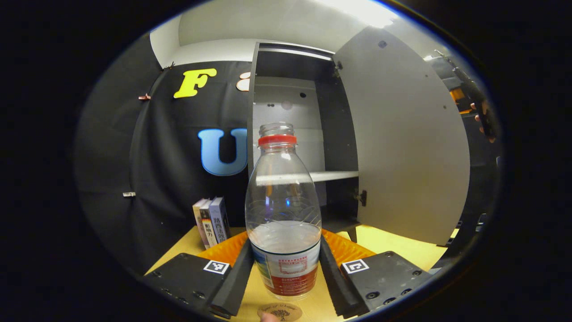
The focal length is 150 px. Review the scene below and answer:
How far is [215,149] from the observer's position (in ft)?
2.468

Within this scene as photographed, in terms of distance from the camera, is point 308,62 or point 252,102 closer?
point 252,102

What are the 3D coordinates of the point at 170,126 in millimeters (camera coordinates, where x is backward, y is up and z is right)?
(-656, 261, -715)

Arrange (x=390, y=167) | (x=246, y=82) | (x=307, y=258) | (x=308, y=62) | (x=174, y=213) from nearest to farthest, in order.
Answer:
(x=307, y=258), (x=390, y=167), (x=308, y=62), (x=174, y=213), (x=246, y=82)

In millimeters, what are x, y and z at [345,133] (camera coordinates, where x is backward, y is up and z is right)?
(-523, 132, 242)

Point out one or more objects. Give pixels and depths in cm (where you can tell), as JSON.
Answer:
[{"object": "clear plastic bottle", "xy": [283, 210]}, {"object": "cabinet", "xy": [299, 132], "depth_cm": 68.9}, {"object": "round brown coaster", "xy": [279, 311]}]

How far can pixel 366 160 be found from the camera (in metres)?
0.411

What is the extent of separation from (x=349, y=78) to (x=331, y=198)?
59.9 cm

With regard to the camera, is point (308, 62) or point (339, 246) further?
point (308, 62)

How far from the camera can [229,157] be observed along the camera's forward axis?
77.6 centimetres

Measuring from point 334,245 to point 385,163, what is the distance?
0.348 meters

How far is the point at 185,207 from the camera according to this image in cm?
66.8

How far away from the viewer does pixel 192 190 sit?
2.277ft

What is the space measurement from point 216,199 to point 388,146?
0.614m

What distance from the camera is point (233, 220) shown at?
75.7cm

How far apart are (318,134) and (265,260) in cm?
70.0

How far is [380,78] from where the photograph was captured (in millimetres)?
283

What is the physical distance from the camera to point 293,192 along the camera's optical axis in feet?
0.310
